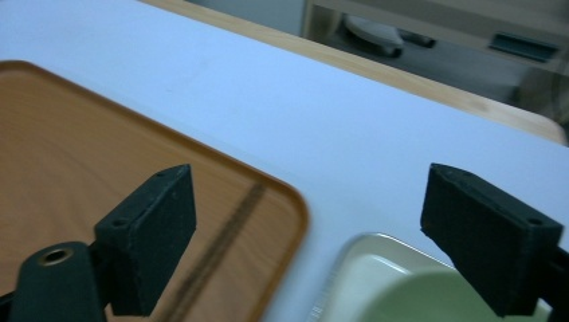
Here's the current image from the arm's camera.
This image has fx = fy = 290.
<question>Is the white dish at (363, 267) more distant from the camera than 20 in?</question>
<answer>no</answer>
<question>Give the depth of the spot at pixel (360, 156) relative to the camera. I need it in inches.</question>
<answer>11.1 in</answer>
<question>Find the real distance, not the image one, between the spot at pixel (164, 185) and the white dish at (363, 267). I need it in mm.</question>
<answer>167 mm</answer>
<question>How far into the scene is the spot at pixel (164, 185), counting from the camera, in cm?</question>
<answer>8.0 cm</answer>
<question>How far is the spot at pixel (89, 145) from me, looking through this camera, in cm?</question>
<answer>25.6 cm</answer>
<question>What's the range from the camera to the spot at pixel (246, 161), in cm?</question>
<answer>26.3 cm</answer>
